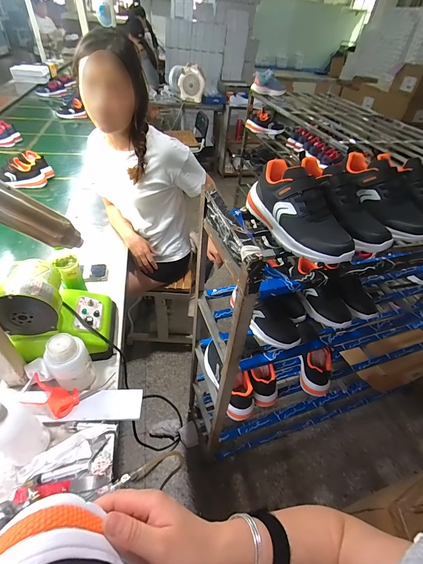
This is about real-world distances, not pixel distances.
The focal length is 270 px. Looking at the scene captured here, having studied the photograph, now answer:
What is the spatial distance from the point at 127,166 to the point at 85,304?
1.637ft

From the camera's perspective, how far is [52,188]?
1.501m

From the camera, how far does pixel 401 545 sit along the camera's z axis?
0.264 meters

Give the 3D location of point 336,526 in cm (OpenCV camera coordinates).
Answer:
(14.4, 28.0, 31.5)

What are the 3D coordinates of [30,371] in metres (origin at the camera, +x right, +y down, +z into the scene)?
(-0.426, 0.210, 0.646)

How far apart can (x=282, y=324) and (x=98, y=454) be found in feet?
1.601

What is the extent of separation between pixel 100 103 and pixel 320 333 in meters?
1.032

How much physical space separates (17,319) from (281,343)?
0.591 meters

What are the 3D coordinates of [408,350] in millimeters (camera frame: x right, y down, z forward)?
(809, 280, 1127)

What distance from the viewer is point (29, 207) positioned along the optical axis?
0.461 meters

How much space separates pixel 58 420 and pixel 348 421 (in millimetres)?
1450

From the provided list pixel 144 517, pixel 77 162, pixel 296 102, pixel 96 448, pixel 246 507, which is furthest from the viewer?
pixel 296 102

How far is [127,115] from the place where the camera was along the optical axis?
0.813m

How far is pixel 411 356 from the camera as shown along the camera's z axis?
45.90 inches

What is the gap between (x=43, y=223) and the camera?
475 millimetres

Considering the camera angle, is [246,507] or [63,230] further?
[246,507]

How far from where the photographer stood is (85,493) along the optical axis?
512mm

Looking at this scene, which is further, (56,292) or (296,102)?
(296,102)

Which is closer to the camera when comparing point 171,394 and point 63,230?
point 63,230

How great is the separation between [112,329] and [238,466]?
35.40 inches

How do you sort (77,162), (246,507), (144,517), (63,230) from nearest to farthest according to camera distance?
(144,517)
(63,230)
(246,507)
(77,162)

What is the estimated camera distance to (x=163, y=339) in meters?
1.545

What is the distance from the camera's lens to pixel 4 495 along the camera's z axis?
0.504 m
